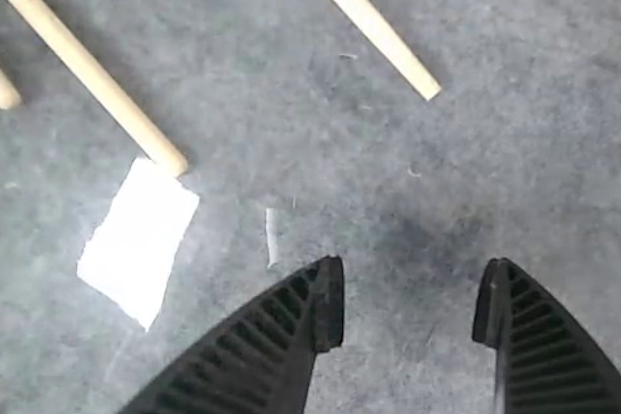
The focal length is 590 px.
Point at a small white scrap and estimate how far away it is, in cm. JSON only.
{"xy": [125, 262], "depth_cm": 15.0}
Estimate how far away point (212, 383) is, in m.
0.087
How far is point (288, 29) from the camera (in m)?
0.138
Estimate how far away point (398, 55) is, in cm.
13.5
